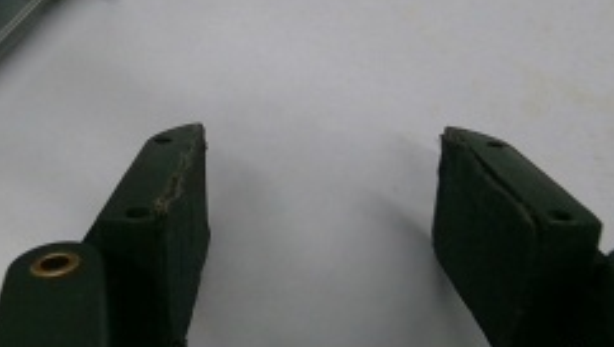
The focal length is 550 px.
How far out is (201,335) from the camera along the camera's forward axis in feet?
0.330

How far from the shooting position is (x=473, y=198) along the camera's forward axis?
0.084 metres

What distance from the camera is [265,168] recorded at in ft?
0.387

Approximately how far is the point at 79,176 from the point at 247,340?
1.84 inches

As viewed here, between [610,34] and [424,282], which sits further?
[610,34]

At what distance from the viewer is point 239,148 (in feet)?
0.392

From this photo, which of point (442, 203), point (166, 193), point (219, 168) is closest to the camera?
point (166, 193)

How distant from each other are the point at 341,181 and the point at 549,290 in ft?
0.177

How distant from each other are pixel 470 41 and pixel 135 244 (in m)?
0.105

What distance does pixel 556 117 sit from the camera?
0.131 meters

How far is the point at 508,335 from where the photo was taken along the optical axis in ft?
0.247

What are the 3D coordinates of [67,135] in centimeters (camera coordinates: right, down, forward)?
(-5.2, -0.8, 11.7)

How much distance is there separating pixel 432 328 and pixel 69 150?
0.082m

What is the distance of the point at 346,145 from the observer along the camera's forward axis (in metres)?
0.122

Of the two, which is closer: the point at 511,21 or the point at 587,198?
the point at 587,198

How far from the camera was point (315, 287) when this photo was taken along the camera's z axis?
10.7 centimetres

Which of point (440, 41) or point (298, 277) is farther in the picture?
point (440, 41)

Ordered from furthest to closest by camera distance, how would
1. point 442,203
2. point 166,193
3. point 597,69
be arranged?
point 597,69 > point 442,203 > point 166,193

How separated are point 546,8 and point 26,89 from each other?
13.3cm

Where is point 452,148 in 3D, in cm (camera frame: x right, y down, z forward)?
(2.4, -0.4, 9.2)

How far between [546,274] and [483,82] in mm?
73

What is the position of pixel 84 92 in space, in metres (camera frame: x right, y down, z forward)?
(-0.051, -0.019, 0.122)

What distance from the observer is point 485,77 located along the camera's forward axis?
0.442 feet
